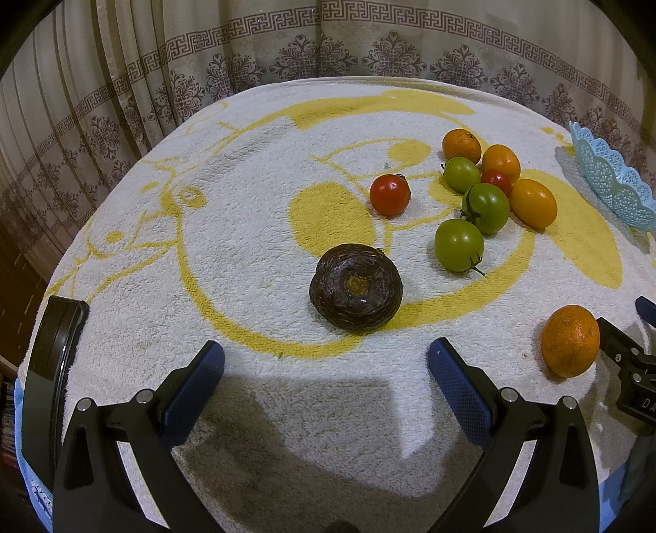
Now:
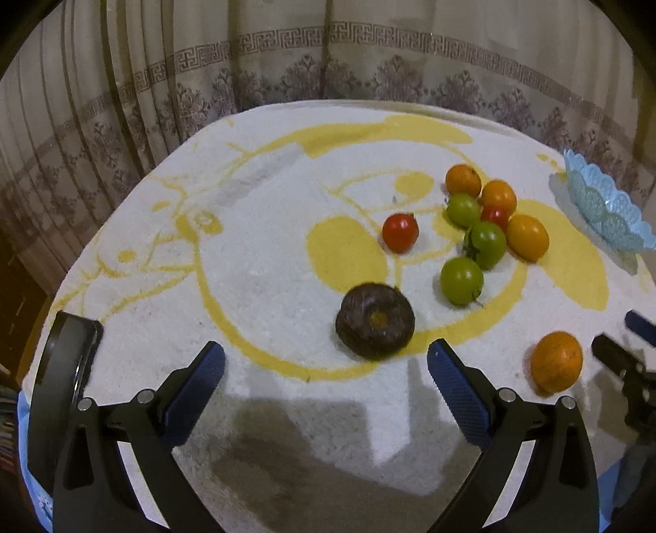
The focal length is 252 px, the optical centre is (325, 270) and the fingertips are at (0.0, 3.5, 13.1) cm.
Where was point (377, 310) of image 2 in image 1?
[356, 274]
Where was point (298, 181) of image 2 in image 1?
[285, 152]
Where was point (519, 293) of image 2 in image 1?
[526, 263]
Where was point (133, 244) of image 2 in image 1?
[121, 225]
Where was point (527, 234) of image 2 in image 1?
[533, 199]
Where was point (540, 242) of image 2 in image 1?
[548, 209]
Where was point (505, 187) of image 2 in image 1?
[507, 152]
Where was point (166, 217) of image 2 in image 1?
[153, 196]
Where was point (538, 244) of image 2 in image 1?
[546, 210]
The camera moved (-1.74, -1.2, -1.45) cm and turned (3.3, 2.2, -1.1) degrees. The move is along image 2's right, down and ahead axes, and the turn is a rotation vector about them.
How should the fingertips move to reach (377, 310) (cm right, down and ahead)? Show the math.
Same point in image 1: (356, 274)
Lens distortion: small
Without the rotation = (356, 274) rotated by (-3.3, -2.2, 1.1) degrees = (346, 289)
Parallax in x = 346 - 377 = -31 px
Pixels from centre = 346 - 325 = 21 px
Depth = (focal length * move right - pixels from centre * move ahead) / parallax = (252 * (-1.74) - 21 * (-1.45)) / (-31) = (-438.48 - (-30.45)) / (-31) = -408.03 / (-31) = 13.2 cm
Right of the camera = (x - centre x) * depth / focal length = (377 - 325) * 13.2 / 252 = 2.7 cm
Down from the camera = (y - centre y) * depth / focal length = (310 - 270) * 13.2 / 252 = 2.1 cm
From the fingertips = (right, down, depth) - fingertips = (2.7, 2.1, 13.2) - (0.0, 3.5, 13.1) = (2.7, -1.4, 0.1) cm
Between the fingers? maybe
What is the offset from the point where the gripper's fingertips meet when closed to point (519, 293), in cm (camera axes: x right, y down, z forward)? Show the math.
Same point in image 1: (526, 263)
Lens distortion: too large to triangulate
Depth by eye ~ 15.1 cm
Right of the camera ~ 15.0 cm
Down from the camera ~ 1.8 cm
From the fingertips = (right, down, depth) - fingertips = (15.0, 1.8, 15.1) - (0.0, 3.5, 13.1) = (15.0, -1.7, 2.0) cm
Between the fingers? no
